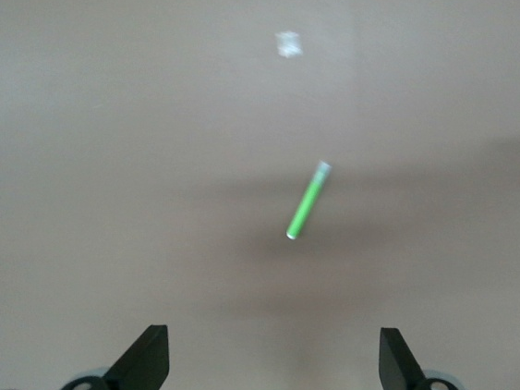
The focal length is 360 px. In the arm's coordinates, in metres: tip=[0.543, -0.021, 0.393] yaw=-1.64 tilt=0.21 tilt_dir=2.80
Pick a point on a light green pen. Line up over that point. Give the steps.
Light green pen: at (323, 169)
Spot straight below the gripper: (306, 163)
Offset right in the image ≈ 0.026 m
Offset up in the image ≈ -0.009 m
Image right, in the arm's axes = (cos(yaw), sin(yaw)) = (cos(-1.64), sin(-1.64)) = (-0.069, -0.998)
Image up, in the arm's axes = (-sin(yaw), cos(yaw)) = (0.998, -0.069)
Move = offset right · image right + offset up · image up = 0.026 · (-0.069, -0.998) + (-0.009) · (0.998, -0.069) = (-0.011, -0.025) m
Target = tip + move = (0.543, -0.021) + (-0.011, -0.025) = (0.532, -0.046) m
Length of the move = √((-0.011)² + (-0.025)²) = 0.027 m
Lined up before the move (within 0.02 m)? 0.027 ≥ 0.02, so no
